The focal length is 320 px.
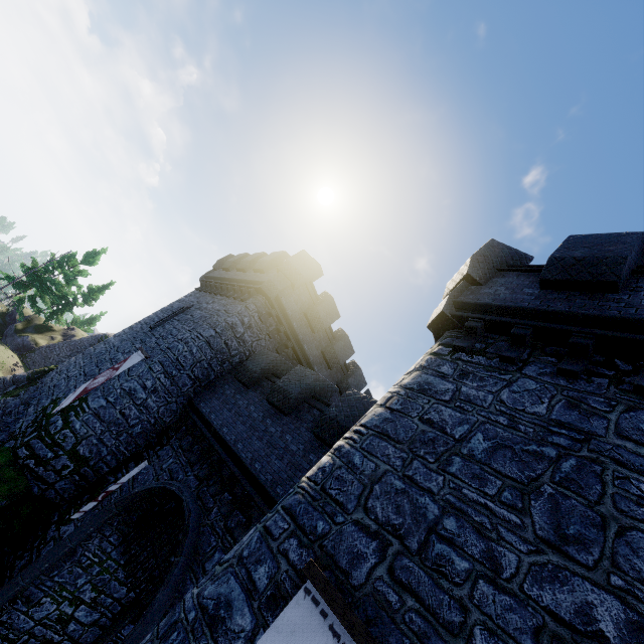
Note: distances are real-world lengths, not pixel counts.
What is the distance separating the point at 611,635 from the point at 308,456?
22.8 feet

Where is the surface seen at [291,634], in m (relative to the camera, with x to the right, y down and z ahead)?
(-0.37, 3.78, 3.89)

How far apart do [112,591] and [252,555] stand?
10.8m

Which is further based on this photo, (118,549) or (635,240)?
(118,549)

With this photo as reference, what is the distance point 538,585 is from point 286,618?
2.99 metres

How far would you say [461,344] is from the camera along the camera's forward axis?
714 centimetres

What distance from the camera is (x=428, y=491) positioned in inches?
190

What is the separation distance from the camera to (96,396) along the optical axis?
42.0 feet

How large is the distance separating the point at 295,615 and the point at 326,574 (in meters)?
0.58

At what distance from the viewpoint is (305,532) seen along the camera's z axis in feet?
16.4

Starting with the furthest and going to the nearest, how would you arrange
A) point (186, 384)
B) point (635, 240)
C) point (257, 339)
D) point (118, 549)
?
point (257, 339)
point (186, 384)
point (118, 549)
point (635, 240)

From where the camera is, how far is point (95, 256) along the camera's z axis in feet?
110

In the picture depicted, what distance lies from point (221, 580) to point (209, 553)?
14.0ft

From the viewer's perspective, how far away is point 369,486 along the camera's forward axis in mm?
5250

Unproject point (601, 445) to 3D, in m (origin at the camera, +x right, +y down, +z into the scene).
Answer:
(3.90, 1.72, 4.50)

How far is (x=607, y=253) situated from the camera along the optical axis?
662 cm

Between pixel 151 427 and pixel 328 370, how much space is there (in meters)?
9.28

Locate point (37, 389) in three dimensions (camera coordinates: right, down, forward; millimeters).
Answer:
(-14401, 3441, 16312)

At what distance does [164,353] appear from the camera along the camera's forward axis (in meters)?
14.2

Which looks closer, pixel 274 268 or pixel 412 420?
pixel 412 420

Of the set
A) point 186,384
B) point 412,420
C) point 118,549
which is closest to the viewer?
point 412,420

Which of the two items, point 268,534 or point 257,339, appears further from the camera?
point 257,339

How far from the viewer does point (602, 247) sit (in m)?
6.89
